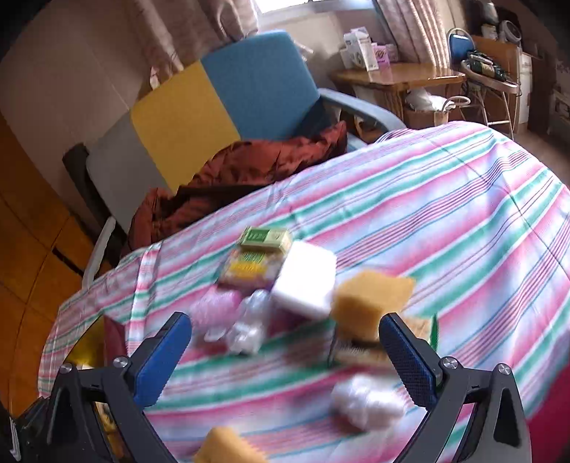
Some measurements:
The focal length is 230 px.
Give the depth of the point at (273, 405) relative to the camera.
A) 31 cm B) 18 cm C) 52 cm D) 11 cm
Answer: B
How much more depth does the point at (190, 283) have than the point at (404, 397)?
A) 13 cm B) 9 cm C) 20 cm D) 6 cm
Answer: C
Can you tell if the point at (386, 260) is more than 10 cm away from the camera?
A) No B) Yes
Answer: B
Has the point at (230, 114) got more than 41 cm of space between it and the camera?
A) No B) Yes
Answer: B
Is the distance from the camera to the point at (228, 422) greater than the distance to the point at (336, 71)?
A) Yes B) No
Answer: B
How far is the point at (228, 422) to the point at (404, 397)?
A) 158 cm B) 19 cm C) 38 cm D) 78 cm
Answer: B
